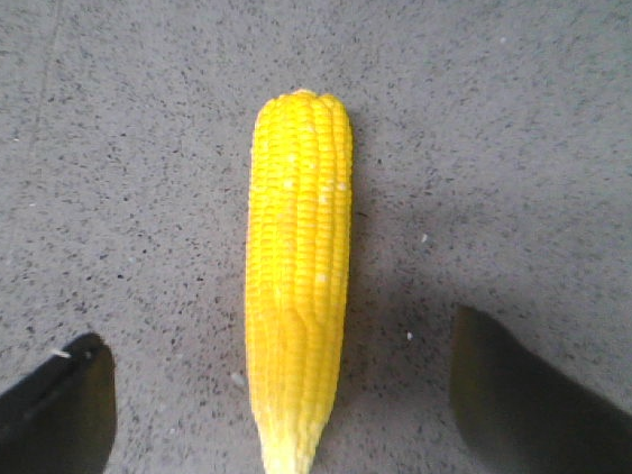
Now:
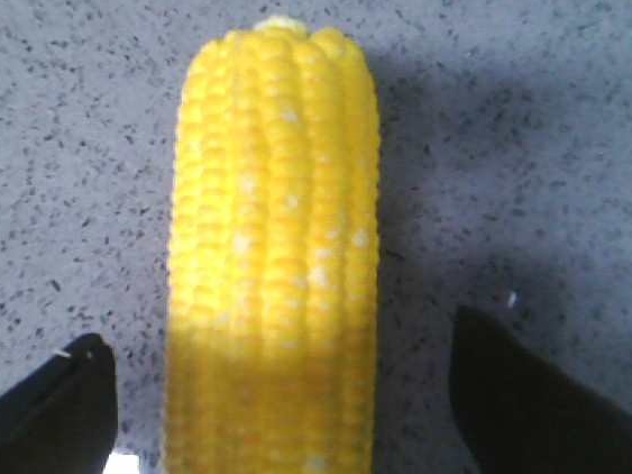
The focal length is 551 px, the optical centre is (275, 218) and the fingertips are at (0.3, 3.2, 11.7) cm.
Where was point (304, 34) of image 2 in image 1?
[316, 96]
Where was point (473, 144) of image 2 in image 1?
[404, 158]
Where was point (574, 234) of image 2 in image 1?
[458, 205]
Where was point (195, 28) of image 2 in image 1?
[255, 97]
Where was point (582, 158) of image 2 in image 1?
[462, 167]
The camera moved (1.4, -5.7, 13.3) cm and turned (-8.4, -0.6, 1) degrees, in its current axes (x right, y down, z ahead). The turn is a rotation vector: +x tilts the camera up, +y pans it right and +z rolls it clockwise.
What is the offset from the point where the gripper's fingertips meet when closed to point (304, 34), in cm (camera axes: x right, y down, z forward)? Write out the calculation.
Match in image 1: (316, 96)
Lens distortion: small
With the camera's turn undone = (316, 96) rotated by (8.4, 0.6, -1) degrees = (321, 7)
Disparity in y = 7 - 34 = -27 px
Pixels from centre = 7 - 218 = -211 px
Depth = (focal length * move down - pixels from centre * move ahead) / disparity = (551 * (-5.7) - (-211) * 13.3) / (-27) = (-3140.7 - (-2806.3)) / (-27) = -334.4 / (-27) = 12.4 cm
Right of the camera = (x - centre x) * depth / focal length = (304 - 275) * 12.4 / 551 = 0.7 cm
Down from the camera = (y - centre y) * depth / focal length = (34 - 218) * 12.4 / 551 = -4.1 cm
From the fingertips = (right, down, depth) - fingertips = (0.7, -4.1, 12.4) - (0.3, 3.2, 11.7) = (0.4, -7.3, 0.7) cm
Between the fingers? no
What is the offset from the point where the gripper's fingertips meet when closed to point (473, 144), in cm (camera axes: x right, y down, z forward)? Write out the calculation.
Match in image 1: (404, 158)
Lens distortion: small
With the camera's turn undone = (404, 158) rotated by (8.4, 0.6, -1) degrees = (412, 72)
Disparity in y = 72 - 144 = -72 px
Pixels from centre = 72 - 218 = -146 px
Depth = (focal length * move down - pixels from centre * move ahead) / disparity = (551 * (-5.7) - (-146) * 13.3) / (-72) = (-3140.7 - (-1941.8)) / (-72) = -1198.9 / (-72) = 16.7 cm
Right of the camera = (x - centre x) * depth / focal length = (473 - 275) * 16.7 / 551 = 6.0 cm
Down from the camera = (y - centre y) * depth / focal length = (144 - 218) * 16.7 / 551 = -2.2 cm
From the fingertips = (right, down, depth) - fingertips = (6.0, -2.2, 16.7) - (0.3, 3.2, 11.7) = (5.7, -5.4, 5.0) cm
Between the fingers? no
